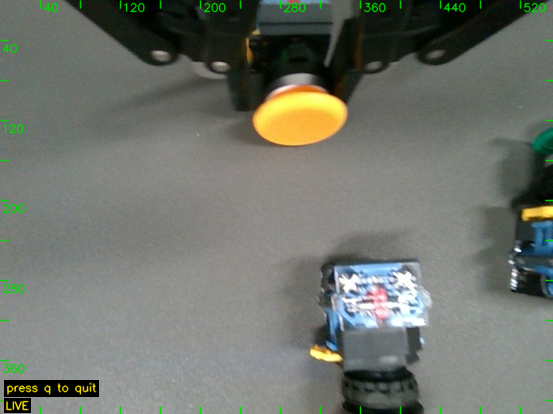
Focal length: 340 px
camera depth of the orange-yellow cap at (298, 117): 0.14 metres
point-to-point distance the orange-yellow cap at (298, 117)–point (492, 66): 0.12 metres
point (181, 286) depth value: 0.15 metres
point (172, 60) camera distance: 0.11 metres
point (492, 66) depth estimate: 0.18 metres
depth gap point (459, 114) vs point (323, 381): 0.03 metres
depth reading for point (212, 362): 0.14 metres
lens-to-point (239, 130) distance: 0.16 metres
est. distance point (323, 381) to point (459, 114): 0.15 metres
